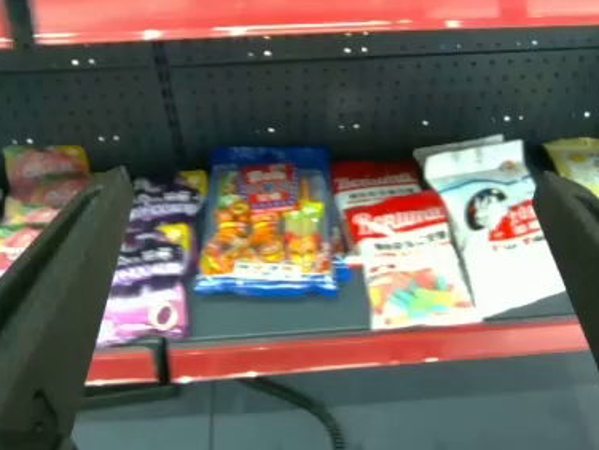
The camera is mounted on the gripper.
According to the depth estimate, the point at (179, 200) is 0.678 m from the camera.
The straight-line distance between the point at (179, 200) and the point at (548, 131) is 0.538 m.
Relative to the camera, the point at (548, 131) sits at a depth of 0.764 m.
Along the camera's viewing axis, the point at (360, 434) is 0.887 m out.
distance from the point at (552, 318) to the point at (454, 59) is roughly 0.333 m
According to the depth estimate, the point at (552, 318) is 0.593 m from the camera.
